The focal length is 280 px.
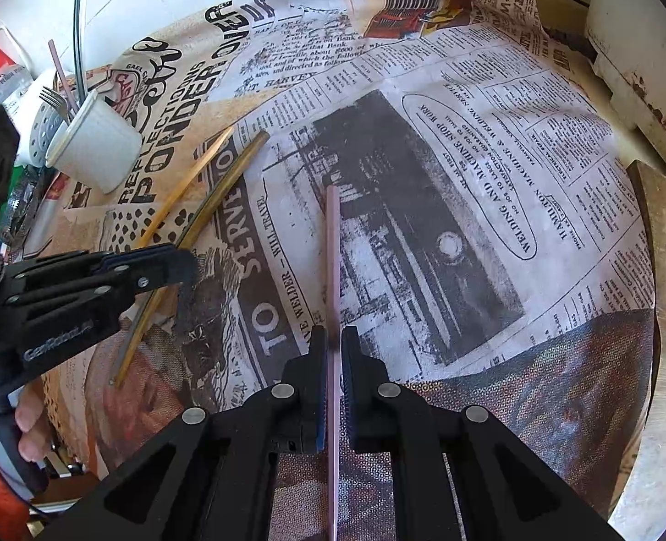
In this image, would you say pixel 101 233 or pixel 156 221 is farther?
pixel 101 233

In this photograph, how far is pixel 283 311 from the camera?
0.484ft

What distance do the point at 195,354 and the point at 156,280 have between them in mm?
55

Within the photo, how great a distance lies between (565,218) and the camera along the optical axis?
0.12 meters

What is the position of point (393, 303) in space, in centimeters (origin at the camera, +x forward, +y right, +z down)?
(13.4, 2.9, 1.6)

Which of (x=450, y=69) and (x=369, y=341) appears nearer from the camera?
(x=369, y=341)

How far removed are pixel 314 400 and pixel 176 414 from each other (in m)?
0.14

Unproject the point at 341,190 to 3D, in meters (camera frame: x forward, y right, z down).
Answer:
(0.155, 0.005, -0.045)

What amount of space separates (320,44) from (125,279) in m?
0.26

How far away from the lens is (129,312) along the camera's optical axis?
0.18 m

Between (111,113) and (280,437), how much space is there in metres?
0.32

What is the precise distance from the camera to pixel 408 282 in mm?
135

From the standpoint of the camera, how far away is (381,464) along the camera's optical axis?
0.12 m

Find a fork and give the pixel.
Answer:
(54, 99)

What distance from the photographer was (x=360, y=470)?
0.12 m

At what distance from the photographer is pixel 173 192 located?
19.0 centimetres

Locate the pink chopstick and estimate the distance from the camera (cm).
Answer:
(333, 248), 14.5 cm

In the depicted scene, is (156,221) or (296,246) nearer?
(296,246)

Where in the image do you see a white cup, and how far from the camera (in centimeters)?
(99, 147), 18.5 centimeters

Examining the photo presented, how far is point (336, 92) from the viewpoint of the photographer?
0.18 m
